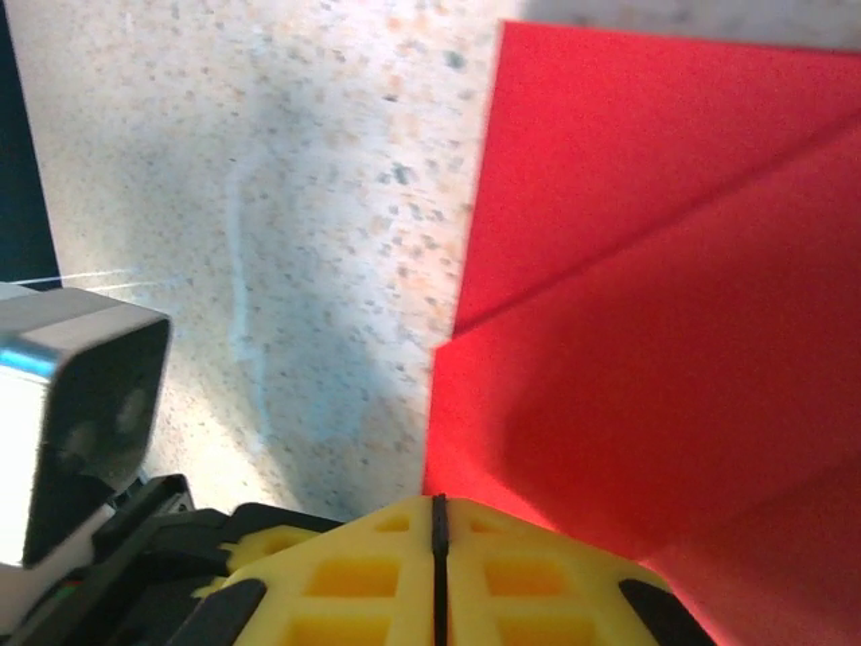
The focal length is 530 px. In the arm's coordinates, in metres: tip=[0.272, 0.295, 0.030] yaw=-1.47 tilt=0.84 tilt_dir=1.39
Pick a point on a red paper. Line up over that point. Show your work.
Red paper: at (620, 131)
Going straight down, the gripper lands at: (509, 484)
Gap right in the picture: about 0.020 m
Gap up in the picture: about 0.064 m
Picture right, in the arm's axes = (cos(yaw), sin(yaw)) = (cos(-1.47), sin(-1.47)) = (0.101, -0.995)
Picture up, in the arm's axes = (-sin(yaw), cos(yaw)) = (0.995, 0.101)
Move = gap right * picture right + gap up * picture up = 0.020 * (0.101, -0.995) + 0.064 * (0.995, 0.101) = (0.066, -0.013) m
New position = tip + move = (0.272, 0.295) + (0.066, -0.013) = (0.338, 0.282) m
Distance to move = sqrt(0.066^2 + (-0.013)^2) = 0.067 m
Lined up already (within 0.02 m)? 0.067 >= 0.02, so no
